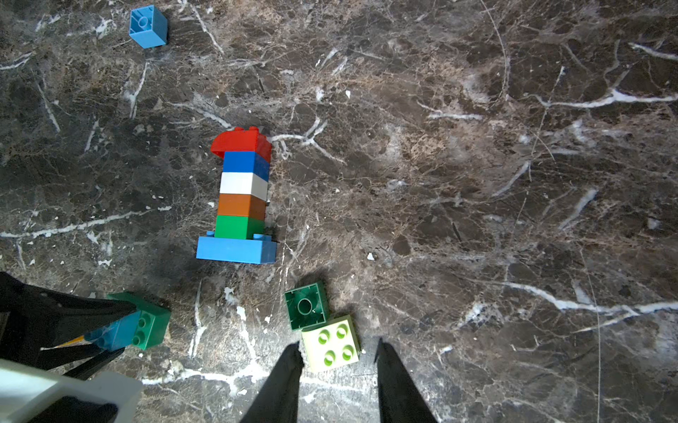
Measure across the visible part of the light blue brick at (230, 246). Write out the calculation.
Real span ≈ 7.1 cm
Endpoints: (197, 244), (275, 250)
Apparent span = √((275 − 197)² + (250 − 244)²) = 78 px
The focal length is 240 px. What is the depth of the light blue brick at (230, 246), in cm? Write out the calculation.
Depth = focal length × real span / apparent span = 240 × 7.1 / 78 = 21.8 cm
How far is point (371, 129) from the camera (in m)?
0.239
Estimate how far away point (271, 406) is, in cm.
6.3
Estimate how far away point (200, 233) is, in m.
0.256
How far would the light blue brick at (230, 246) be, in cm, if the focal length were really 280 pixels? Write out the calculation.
Depth = focal length × real span / apparent span = 280 × 7.1 / 78 = 25.5 cm
